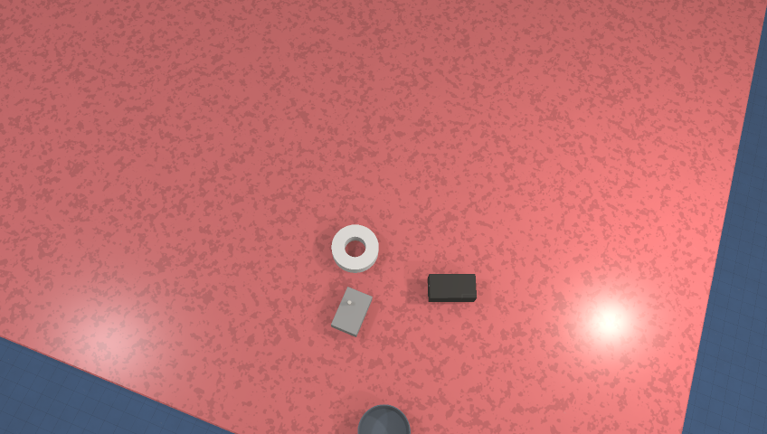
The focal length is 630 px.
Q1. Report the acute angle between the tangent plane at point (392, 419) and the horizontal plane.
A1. 0°

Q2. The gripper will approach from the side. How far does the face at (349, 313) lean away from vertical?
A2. 90°

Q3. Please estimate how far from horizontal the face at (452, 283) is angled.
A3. 0°

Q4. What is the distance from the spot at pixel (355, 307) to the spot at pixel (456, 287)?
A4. 0.15 m

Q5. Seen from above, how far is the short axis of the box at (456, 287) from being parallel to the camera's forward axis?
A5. 1°

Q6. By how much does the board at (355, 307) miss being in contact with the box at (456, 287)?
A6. 0.08 m

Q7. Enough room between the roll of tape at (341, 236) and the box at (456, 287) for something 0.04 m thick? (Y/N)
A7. Y

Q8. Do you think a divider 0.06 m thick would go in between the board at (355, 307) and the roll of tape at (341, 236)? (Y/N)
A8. N

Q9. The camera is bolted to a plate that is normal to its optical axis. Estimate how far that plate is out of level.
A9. 21°

